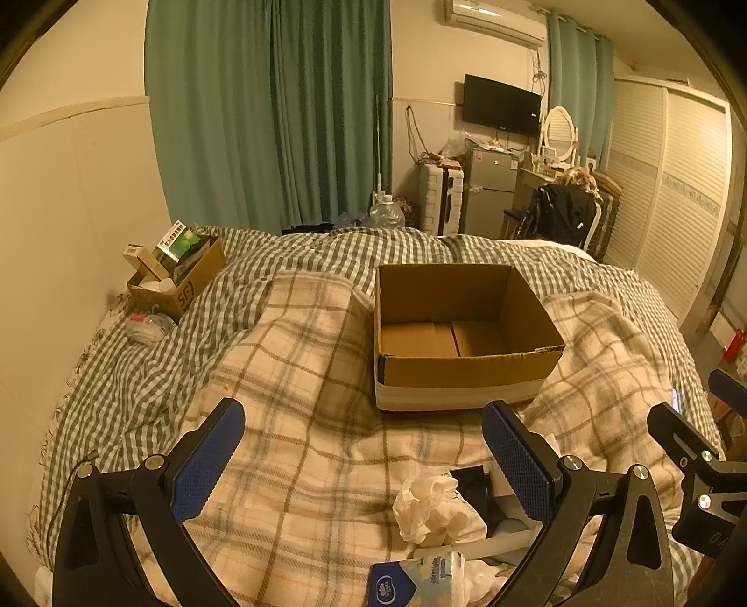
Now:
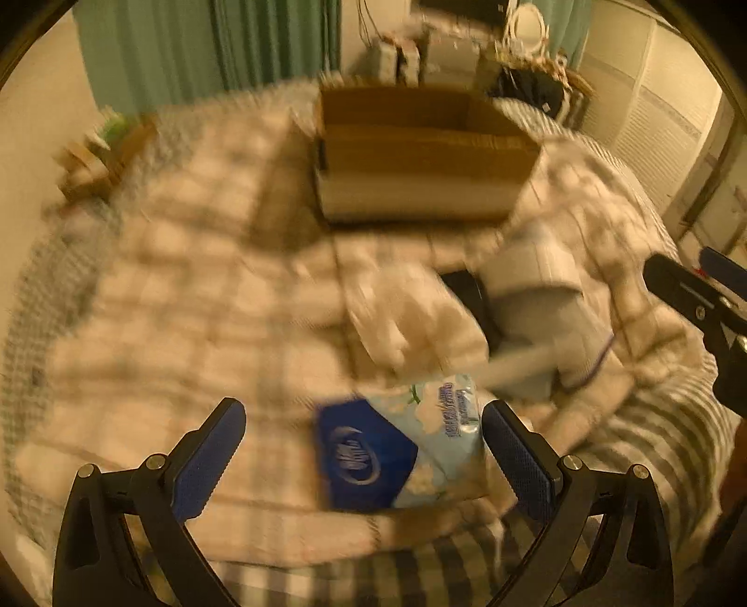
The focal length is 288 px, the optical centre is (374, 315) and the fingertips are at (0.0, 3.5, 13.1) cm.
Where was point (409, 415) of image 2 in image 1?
[416, 571]
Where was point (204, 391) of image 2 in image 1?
[282, 546]
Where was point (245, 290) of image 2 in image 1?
[310, 466]
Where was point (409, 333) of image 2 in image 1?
[431, 525]
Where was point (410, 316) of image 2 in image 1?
[433, 517]
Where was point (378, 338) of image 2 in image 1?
[411, 525]
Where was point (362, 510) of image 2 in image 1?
out of view
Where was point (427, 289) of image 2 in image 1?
[447, 501]
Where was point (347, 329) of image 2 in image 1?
[388, 510]
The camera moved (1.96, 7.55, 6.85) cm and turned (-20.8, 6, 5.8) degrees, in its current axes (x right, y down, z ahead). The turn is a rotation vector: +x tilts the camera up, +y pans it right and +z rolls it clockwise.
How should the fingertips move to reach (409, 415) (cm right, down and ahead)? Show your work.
Match in image 1: (416, 571)
Lens distortion: too large to triangulate
Estimated depth ≈ 11.0 cm
Right of the camera ≈ 1.4 cm
Down from the camera ≈ 4.0 cm
Offset = (right, down, depth) − fingertips = (1.4, 4.0, 11.0) − (0.0, 3.5, 13.1) = (1.4, 0.5, -2.1) cm
Is that point where the fingertips would close? yes
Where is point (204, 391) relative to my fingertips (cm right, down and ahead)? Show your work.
Match in image 1: (282, 546)
Lens distortion: too large to triangulate
Estimated depth ≈ 13.8 cm
Right of the camera ≈ -9.6 cm
Down from the camera ≈ 4.3 cm
Offset = (right, down, depth) − fingertips = (-9.6, 4.3, 13.8) − (0.0, 3.5, 13.1) = (-9.6, 0.8, 0.7) cm
Is that point where the fingertips would close? no
